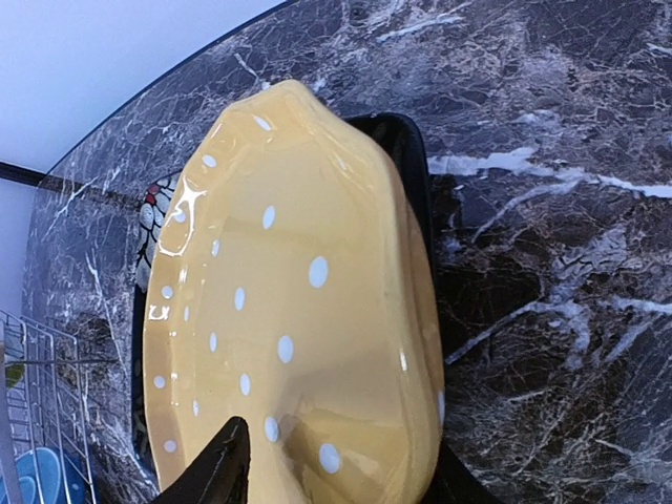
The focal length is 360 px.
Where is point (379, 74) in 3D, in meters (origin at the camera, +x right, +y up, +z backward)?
(0.027, 0.090, -0.164)

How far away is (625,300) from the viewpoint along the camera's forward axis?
0.095 meters

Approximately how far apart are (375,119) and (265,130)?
4.5cm

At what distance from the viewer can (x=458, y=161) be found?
0.452 feet

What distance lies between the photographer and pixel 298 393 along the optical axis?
0.112 metres

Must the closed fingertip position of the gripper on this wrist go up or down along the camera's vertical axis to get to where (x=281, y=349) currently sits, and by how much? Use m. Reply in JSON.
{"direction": "up", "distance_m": 0.018}

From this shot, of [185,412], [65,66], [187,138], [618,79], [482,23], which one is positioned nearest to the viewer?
[618,79]

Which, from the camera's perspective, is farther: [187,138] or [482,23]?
[187,138]

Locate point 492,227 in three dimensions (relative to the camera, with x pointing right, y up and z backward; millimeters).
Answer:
(63, 10, -127)

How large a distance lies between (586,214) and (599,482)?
10.0cm

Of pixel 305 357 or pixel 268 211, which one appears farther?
pixel 268 211

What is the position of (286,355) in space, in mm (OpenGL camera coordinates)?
(-14, -35, -120)

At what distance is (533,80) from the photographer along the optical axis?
12.2 cm

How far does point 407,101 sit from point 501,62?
4.8cm

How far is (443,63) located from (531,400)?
0.148m

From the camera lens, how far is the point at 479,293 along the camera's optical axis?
126 mm

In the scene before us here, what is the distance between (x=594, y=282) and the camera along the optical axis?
0.337 ft

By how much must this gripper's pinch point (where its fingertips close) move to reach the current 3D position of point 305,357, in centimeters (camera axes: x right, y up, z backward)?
(-0.7, 1.8, -1.9)

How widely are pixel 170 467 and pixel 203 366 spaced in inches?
2.64

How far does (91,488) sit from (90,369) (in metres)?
0.126

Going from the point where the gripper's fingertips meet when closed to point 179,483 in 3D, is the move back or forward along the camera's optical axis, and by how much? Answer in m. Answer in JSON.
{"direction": "back", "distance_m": 0.034}

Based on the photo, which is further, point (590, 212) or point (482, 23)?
point (482, 23)

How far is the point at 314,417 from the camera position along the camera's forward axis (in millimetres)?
104

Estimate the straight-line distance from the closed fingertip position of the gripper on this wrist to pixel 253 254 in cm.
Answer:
7.7

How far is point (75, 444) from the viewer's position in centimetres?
33.0

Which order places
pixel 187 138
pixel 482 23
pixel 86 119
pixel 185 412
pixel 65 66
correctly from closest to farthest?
pixel 482 23, pixel 185 412, pixel 187 138, pixel 65 66, pixel 86 119

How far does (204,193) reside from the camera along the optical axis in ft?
0.574
